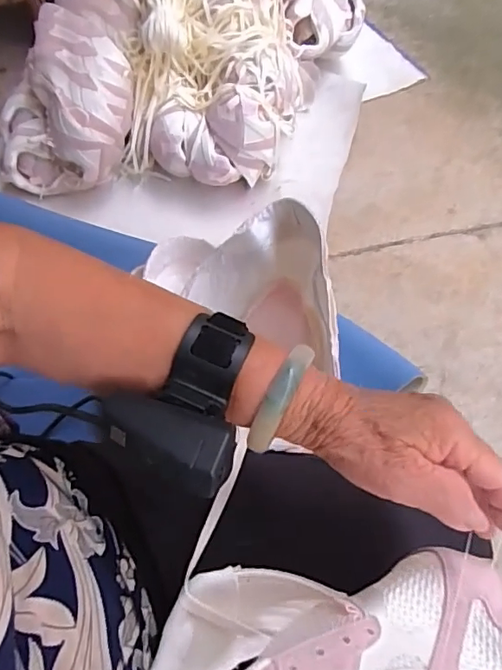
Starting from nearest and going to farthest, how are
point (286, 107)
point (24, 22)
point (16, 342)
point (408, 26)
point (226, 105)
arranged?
point (16, 342), point (226, 105), point (286, 107), point (24, 22), point (408, 26)

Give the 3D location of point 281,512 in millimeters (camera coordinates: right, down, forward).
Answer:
(21, 123, 380)

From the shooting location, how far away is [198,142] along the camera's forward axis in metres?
0.977

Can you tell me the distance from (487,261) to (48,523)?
36.68 inches

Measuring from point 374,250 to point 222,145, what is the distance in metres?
0.357

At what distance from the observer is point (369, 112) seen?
122.1 cm

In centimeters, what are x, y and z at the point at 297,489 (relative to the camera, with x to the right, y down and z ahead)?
(3.3, 11.2, 39.8)

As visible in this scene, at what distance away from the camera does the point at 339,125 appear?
114.9 centimetres

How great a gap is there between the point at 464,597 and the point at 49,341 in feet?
0.836

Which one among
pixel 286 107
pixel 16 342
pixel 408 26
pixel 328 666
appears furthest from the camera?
pixel 408 26

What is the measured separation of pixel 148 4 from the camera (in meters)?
0.924

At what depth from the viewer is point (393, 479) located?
0.866 ft

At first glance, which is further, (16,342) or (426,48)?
(426,48)

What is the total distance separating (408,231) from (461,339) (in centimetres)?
25.7

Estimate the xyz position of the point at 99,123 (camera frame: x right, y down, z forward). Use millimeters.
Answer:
(-283, -397, 936)

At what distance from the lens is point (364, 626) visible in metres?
0.284

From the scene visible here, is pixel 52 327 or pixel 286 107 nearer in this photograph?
pixel 52 327

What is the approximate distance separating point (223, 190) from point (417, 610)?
36.00 inches

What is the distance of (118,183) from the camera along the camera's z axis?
107.6 centimetres

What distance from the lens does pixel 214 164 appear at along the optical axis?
3.203 feet

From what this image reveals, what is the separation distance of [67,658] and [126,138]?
98.0 centimetres

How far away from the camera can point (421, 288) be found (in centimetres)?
97.3

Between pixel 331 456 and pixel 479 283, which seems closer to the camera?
pixel 331 456
